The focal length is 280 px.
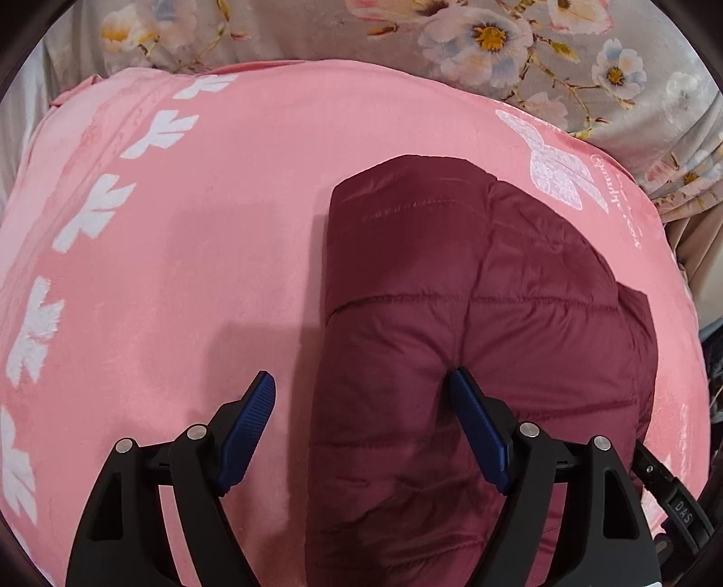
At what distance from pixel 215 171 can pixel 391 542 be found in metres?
0.319

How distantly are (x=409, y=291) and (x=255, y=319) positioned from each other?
0.328 ft

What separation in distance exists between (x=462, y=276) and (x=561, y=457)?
90 millimetres

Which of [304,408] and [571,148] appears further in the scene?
[571,148]

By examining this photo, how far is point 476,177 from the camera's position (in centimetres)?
15.9

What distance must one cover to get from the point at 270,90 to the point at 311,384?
16.33 inches

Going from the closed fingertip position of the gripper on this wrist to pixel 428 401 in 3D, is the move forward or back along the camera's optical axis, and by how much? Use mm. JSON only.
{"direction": "back", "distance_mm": 21}

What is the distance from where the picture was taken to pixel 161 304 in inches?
6.28

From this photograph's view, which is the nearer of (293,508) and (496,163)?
(293,508)

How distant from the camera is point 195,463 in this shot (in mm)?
55

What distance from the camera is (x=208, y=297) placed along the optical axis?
0.169 metres

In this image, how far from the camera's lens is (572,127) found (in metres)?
0.410

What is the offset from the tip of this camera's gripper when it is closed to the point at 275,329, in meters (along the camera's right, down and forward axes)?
(-0.053, -0.018, 0.036)

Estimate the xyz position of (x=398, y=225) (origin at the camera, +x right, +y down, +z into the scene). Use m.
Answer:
(0.018, -0.040, 0.141)

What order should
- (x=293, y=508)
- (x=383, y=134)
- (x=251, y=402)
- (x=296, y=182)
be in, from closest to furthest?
(x=251, y=402) → (x=293, y=508) → (x=296, y=182) → (x=383, y=134)

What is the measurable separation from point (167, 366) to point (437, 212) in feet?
0.602

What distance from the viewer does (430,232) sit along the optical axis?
5.21 inches

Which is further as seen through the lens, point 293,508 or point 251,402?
point 293,508

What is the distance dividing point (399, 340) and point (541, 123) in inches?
25.18

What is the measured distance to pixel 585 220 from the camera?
29.7 cm

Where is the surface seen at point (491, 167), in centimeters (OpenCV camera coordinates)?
(16.3, -17.2, 29.7)

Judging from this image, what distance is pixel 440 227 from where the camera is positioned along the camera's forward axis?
0.133 metres

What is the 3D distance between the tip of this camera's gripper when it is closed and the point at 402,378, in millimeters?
27

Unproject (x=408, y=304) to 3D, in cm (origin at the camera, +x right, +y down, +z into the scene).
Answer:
(2.0, 0.1, 12.0)

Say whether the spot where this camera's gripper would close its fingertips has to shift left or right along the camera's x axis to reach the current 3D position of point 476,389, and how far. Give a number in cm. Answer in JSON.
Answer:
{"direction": "right", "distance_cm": 4.3}

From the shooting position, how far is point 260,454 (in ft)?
0.425

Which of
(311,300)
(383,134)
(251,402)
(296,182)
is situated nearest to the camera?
(251,402)
